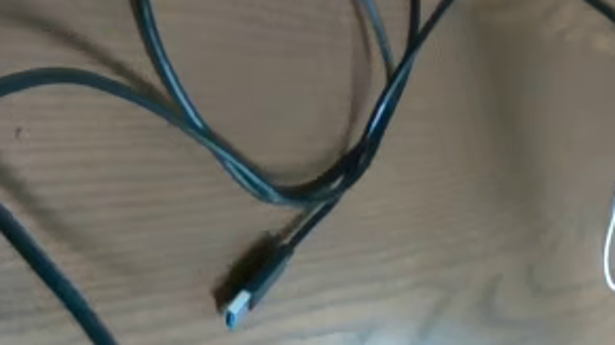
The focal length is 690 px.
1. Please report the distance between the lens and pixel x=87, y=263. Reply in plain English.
Somewhere near 244 mm.
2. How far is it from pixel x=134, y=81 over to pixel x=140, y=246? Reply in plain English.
Close to 60 mm.
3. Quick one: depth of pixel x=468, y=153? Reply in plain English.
About 448 mm from the camera.
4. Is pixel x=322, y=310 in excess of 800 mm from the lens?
No
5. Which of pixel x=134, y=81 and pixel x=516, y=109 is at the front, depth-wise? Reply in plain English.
Closer: pixel x=134, y=81
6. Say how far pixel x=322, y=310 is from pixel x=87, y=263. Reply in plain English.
Around 134 mm.
